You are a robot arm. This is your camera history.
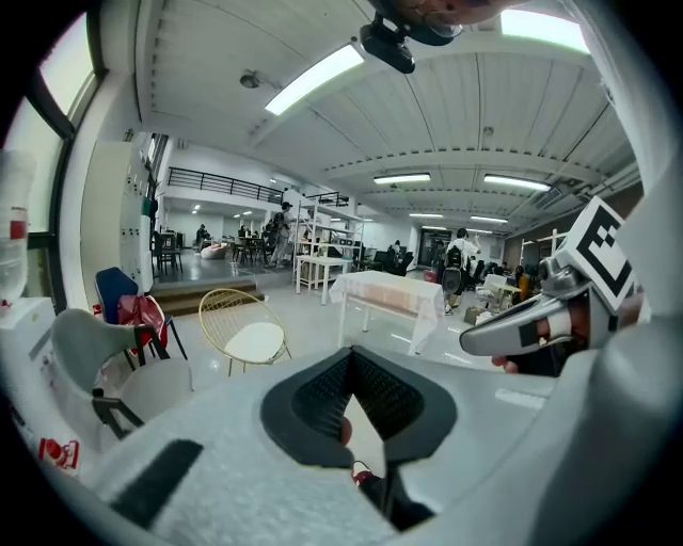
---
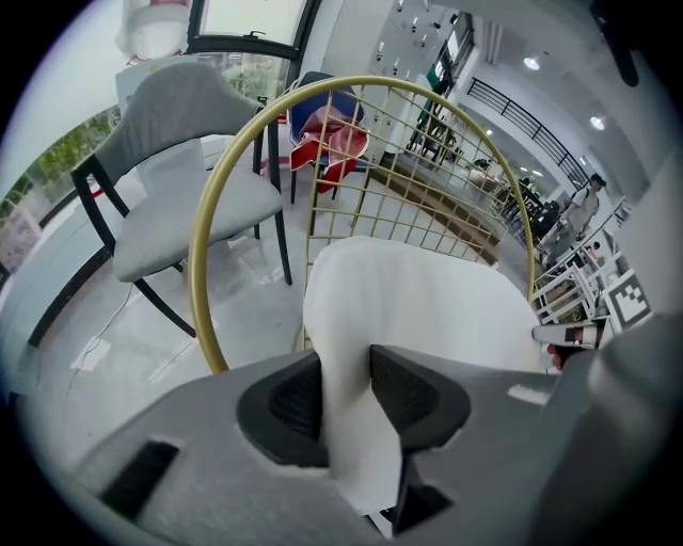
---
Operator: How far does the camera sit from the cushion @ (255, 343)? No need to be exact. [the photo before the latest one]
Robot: The cushion @ (255, 343) sits about 0.8 metres away.
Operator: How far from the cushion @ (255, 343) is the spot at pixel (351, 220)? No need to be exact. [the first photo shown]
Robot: Straight line: 4.4 metres.
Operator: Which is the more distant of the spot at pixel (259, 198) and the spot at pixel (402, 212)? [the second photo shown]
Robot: That's the spot at pixel (402, 212).
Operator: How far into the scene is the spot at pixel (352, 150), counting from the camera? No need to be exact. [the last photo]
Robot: Roughly 0.7 metres.
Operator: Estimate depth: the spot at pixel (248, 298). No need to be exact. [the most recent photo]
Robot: Around 0.6 metres.
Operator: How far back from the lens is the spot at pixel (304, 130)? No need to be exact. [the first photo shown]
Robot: About 2.1 metres.
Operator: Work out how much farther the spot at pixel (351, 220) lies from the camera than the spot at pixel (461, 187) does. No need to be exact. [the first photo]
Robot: Looks like 1.4 metres.
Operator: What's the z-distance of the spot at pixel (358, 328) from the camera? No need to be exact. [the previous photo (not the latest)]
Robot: Depth: 2.0 metres.
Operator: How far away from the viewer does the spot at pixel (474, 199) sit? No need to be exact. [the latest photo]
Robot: It's 1.8 metres away.
